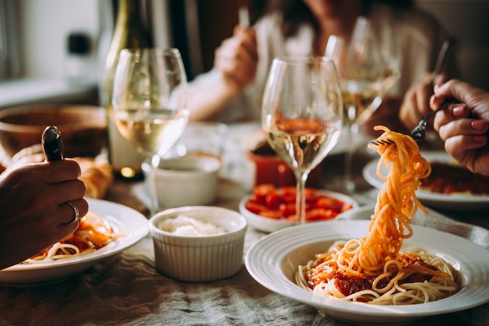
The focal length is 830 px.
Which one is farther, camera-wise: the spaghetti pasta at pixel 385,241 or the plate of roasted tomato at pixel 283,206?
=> The plate of roasted tomato
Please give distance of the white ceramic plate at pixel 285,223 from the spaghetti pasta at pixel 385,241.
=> About 17.7 cm
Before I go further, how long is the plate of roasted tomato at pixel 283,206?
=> About 14.7 cm
